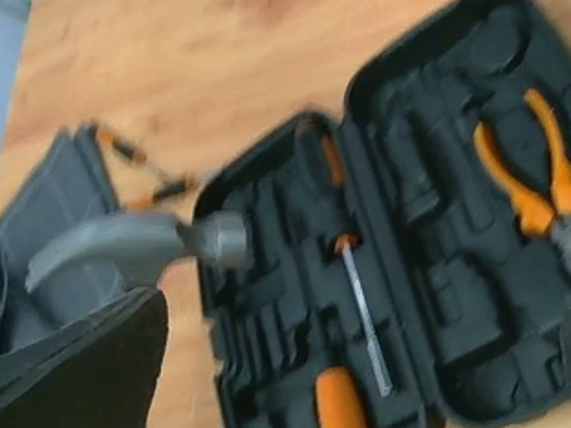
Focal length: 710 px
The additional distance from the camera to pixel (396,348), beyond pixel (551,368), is 5.6 centimetres.
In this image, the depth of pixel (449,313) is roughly 39.5 centimetres.
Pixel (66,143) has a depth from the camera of 74.7 centimetres.
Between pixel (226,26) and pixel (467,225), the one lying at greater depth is pixel (226,26).
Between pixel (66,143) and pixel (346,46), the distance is 33.7 centimetres.
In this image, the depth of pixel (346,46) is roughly 54.3 centimetres.
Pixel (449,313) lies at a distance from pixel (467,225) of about 5.6 centimetres.
